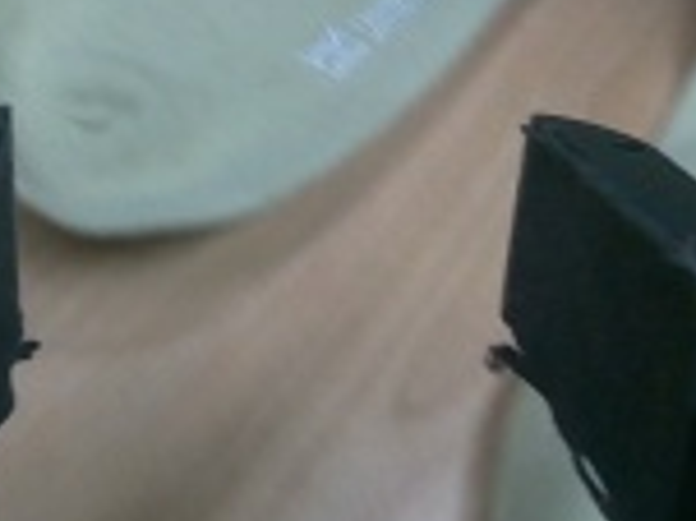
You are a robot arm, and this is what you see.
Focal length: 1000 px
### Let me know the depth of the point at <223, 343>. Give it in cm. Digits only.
16.7

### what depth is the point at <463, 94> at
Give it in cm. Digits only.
20.1

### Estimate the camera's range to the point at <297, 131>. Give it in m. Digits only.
0.188

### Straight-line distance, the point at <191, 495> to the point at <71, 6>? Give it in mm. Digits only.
95

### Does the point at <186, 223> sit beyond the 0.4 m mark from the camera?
no

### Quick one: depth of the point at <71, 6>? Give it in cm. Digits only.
18.6

